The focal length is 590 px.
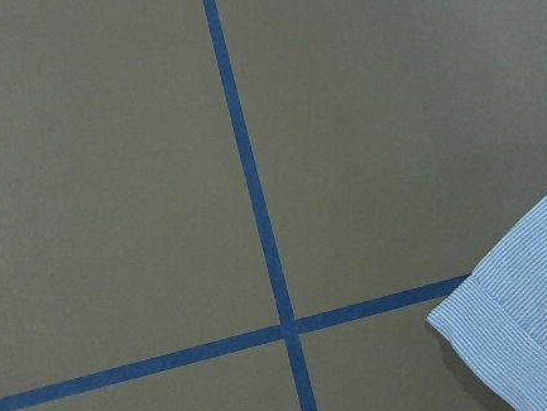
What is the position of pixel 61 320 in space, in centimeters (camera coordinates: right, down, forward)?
(-14.6, 7.9, 41.4)

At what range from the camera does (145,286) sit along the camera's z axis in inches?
16.42

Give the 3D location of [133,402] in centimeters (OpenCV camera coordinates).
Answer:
(-9.2, 12.9, 39.4)

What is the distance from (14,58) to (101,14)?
79mm

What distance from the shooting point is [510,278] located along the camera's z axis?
39.6 centimetres

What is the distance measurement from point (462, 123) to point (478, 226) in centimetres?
8.0

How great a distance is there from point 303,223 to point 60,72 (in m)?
0.234

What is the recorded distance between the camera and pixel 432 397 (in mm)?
381

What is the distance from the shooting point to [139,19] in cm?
48.5

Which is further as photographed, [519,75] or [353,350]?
[519,75]

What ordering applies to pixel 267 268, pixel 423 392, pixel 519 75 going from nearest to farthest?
pixel 423 392 < pixel 267 268 < pixel 519 75

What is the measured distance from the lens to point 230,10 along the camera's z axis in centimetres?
48.1

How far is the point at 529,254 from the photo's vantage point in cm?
40.1

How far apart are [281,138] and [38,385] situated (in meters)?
0.239

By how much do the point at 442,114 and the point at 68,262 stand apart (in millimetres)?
295

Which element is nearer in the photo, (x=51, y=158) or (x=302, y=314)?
(x=302, y=314)

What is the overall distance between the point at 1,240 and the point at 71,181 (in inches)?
2.53

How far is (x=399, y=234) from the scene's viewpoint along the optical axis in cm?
41.4

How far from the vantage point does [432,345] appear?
0.391m

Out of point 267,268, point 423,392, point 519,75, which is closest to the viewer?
point 423,392

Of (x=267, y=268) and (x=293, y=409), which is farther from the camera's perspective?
(x=267, y=268)

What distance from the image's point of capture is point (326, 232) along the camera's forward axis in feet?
1.375

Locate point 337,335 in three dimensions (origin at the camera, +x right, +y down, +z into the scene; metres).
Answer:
(0.043, 0.087, 0.397)
